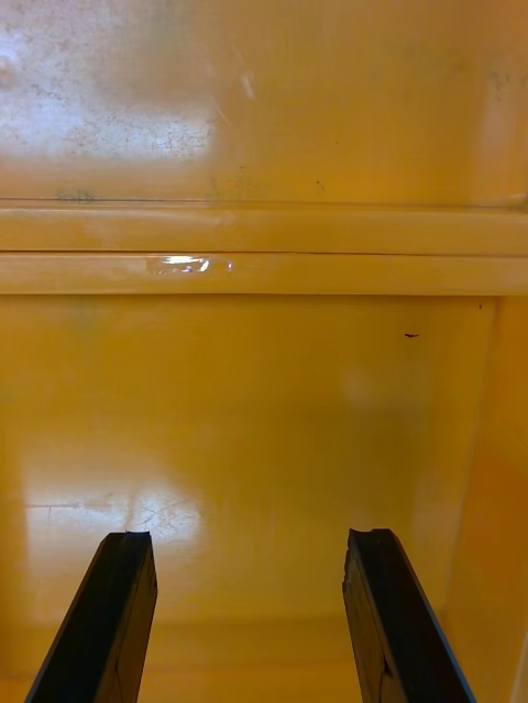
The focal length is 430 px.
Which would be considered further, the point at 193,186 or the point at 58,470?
the point at 58,470

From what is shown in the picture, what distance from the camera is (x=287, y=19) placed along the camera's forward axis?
194mm

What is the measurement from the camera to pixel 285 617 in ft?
0.94

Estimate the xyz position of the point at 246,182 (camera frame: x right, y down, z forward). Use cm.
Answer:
(-0.3, -7.8, 21.2)

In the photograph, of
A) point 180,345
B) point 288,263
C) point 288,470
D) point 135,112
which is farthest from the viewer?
point 288,470

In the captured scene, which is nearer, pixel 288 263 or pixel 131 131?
pixel 288 263

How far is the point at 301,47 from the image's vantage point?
0.647ft

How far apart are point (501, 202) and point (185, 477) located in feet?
0.75

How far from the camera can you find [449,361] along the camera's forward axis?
0.24 m

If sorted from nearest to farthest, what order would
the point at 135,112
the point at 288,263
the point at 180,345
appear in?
the point at 288,263, the point at 135,112, the point at 180,345

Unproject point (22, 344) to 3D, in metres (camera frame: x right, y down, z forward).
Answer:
(-0.121, 0.002, 0.225)

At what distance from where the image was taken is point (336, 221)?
0.544 ft

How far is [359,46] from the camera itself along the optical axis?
7.81 inches

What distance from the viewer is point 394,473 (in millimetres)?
261

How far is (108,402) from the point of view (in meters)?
0.24

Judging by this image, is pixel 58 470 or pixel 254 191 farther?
pixel 58 470

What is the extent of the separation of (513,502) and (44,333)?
0.27 m

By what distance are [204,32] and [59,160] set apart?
0.291ft

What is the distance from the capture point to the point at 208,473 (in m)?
0.25

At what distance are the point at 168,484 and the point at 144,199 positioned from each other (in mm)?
160

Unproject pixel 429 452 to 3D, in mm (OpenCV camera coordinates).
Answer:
(106, 67, 259)

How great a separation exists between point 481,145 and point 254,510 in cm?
23.5

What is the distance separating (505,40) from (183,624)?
1.234 ft
